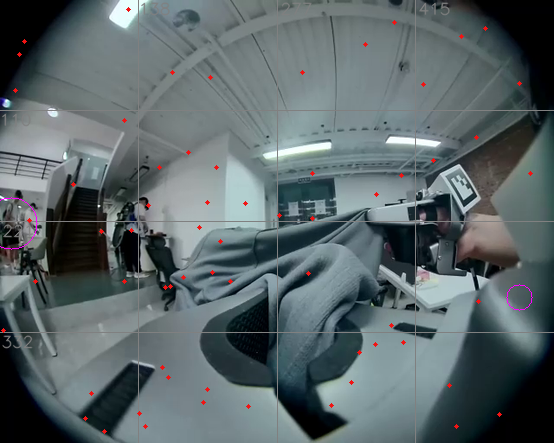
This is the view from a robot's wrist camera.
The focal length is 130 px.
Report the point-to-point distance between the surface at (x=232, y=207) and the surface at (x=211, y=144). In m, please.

1.32

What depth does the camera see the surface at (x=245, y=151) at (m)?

2.52

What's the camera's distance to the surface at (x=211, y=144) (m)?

2.13

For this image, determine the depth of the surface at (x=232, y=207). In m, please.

2.10

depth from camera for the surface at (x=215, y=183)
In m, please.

2.02

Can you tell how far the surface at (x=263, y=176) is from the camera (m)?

3.35

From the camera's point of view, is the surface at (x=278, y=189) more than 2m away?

Yes.

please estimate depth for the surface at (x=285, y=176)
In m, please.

4.02

